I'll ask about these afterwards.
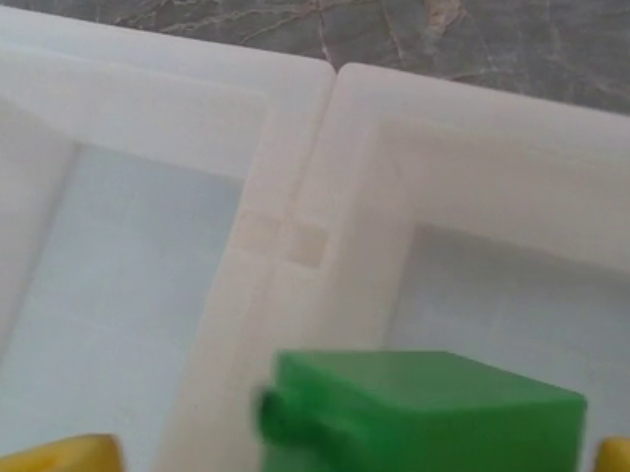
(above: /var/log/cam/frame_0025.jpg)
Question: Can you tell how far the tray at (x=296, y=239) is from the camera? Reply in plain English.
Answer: It's roughly 0.108 meters from the lens.

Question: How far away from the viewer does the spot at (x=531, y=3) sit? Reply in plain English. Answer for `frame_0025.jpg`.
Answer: I'd estimate 0.190 meters.

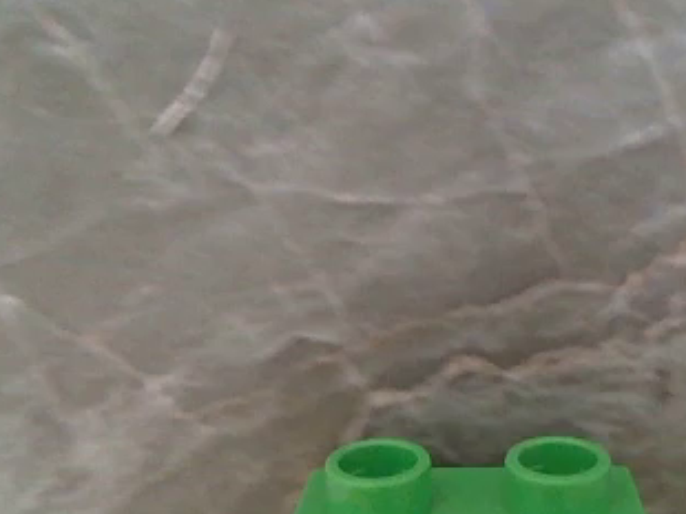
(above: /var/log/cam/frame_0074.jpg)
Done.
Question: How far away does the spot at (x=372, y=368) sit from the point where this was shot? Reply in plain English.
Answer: Around 0.087 meters.

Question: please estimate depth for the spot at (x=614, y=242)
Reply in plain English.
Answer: I'd estimate 0.079 meters.

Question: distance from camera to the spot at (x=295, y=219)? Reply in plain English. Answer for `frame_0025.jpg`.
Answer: Close to 0.109 meters.

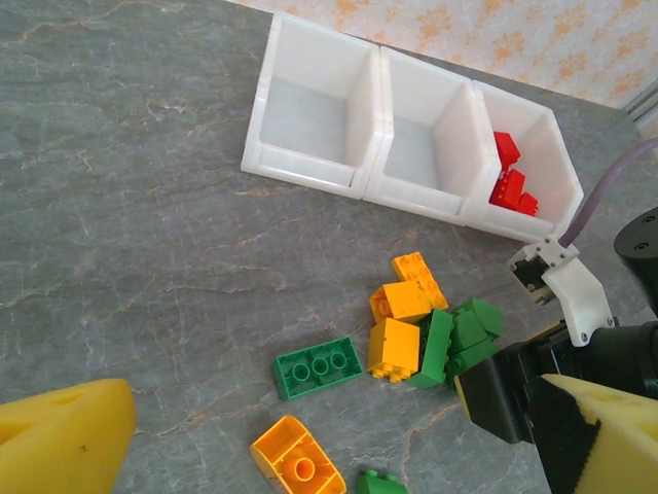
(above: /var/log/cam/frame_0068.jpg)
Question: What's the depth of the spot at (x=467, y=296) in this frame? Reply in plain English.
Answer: It's roughly 0.419 meters from the lens.

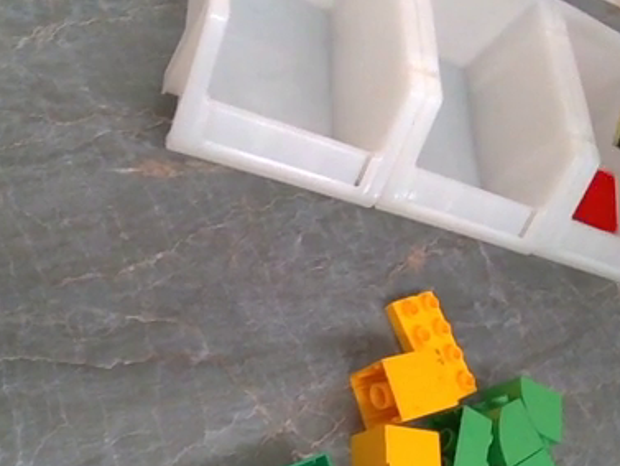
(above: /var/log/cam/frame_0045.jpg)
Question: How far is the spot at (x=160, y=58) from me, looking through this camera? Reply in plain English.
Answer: It's 0.374 meters away.

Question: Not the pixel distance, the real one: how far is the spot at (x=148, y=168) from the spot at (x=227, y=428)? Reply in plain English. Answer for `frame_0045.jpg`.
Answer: I'd say 0.139 meters.

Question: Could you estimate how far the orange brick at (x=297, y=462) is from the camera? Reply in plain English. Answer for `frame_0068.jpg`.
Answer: It's about 0.254 meters away.

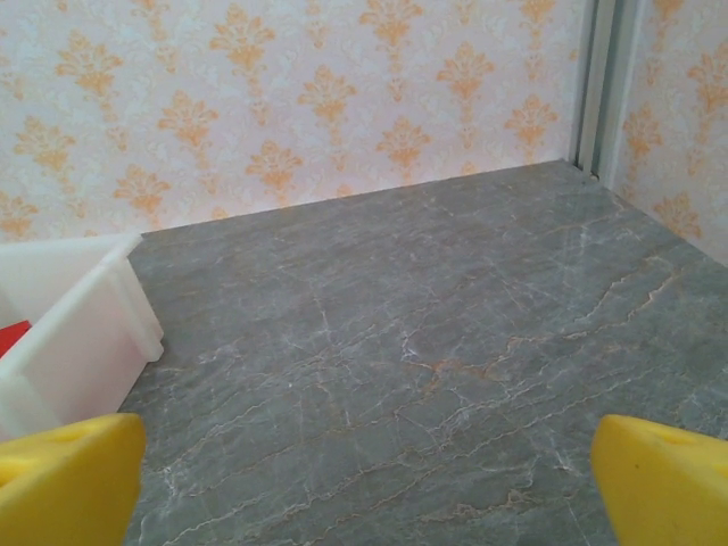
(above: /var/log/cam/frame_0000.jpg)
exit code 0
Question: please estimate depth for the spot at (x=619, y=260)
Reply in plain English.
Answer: 0.318 meters.

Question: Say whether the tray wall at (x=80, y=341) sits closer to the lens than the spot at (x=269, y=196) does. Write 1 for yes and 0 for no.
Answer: 1

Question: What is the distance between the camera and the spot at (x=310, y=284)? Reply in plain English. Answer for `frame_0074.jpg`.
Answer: Looks like 0.086 meters.

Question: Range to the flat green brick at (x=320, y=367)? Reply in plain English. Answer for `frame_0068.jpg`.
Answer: The flat green brick at (x=320, y=367) sits about 0.317 meters away.

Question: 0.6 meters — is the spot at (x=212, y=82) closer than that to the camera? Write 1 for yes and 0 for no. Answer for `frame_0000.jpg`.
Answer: 1

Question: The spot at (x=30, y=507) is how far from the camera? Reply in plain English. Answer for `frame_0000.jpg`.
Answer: It's roughly 0.063 meters from the lens.

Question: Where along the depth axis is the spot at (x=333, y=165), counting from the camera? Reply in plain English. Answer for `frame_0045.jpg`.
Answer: 0.349 meters, roughly.

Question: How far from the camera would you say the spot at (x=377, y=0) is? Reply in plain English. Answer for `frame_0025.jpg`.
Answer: The depth is 0.204 meters.

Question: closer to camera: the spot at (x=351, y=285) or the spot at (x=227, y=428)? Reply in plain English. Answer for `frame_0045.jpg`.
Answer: The spot at (x=227, y=428) is in front.

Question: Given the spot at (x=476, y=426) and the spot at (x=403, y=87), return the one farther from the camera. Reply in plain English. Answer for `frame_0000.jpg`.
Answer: Looks like the spot at (x=403, y=87).

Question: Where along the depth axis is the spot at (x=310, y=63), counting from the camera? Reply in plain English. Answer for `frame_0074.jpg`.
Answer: 0.082 meters from the camera.

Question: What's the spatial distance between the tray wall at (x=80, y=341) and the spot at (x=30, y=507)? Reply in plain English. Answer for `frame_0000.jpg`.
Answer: Somewhere around 0.186 meters.

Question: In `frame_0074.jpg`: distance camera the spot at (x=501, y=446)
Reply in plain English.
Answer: Roughly 0.085 meters.

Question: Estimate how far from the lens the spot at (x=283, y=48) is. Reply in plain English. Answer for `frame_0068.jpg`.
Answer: It's roughly 0.447 meters from the lens.

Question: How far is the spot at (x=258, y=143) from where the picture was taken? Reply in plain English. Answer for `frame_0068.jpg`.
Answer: About 0.364 meters from the camera.

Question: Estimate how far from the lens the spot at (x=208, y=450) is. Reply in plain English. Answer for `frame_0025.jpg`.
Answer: The depth is 0.104 meters.

